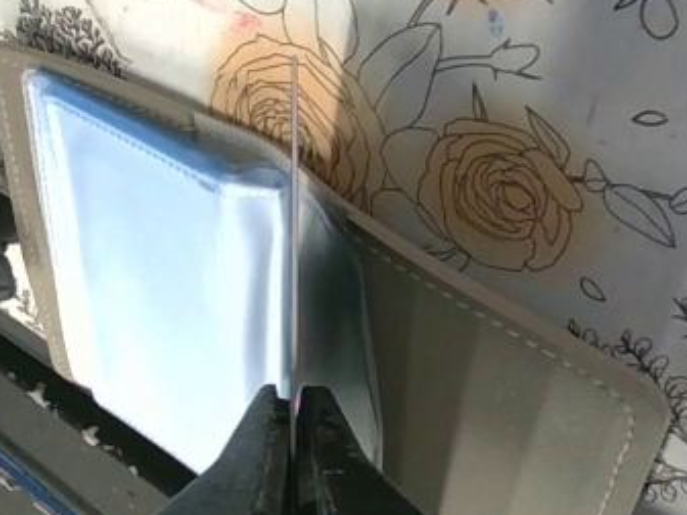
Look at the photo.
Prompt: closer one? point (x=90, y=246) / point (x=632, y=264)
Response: point (x=632, y=264)

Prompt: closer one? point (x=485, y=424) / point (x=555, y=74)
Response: point (x=555, y=74)

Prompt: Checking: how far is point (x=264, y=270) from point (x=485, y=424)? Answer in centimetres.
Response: 5.0 centimetres

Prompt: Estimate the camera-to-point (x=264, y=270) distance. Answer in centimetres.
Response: 16.8 centimetres

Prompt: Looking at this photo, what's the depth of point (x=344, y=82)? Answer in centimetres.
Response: 14.8 centimetres

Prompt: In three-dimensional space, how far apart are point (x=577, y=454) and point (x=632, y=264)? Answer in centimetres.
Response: 3.7 centimetres

